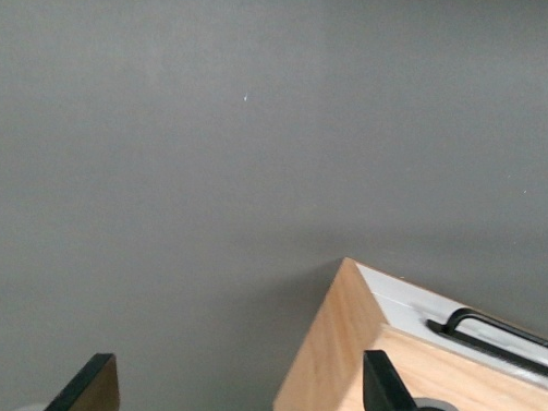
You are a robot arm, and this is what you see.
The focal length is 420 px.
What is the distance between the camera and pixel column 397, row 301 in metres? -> approx. 0.483 m
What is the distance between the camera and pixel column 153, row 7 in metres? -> approx. 0.530 m
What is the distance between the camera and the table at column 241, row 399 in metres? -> approx. 0.638 m
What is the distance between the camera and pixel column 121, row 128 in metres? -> approx. 0.558 m
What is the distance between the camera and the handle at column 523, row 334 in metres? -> approx. 0.451 m
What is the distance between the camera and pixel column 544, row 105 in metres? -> approx. 0.553 m
